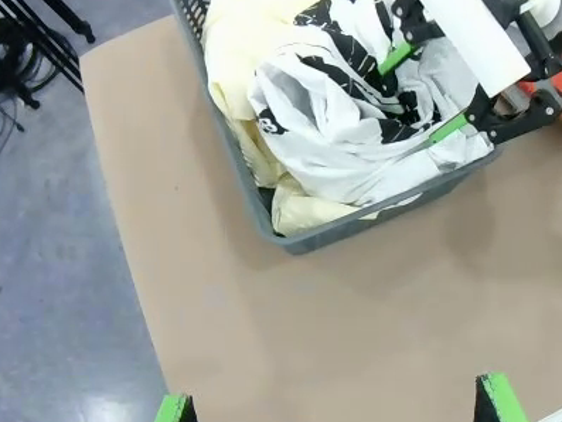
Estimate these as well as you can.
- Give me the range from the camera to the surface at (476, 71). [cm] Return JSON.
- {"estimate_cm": 22.7}
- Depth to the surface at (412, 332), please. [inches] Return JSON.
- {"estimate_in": 19.5}
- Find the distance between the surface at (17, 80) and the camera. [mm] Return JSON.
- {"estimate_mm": 1474}
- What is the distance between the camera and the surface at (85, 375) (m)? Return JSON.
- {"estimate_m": 1.373}
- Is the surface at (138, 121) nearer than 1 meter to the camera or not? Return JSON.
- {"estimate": true}
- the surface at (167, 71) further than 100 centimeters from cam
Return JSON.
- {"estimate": false}
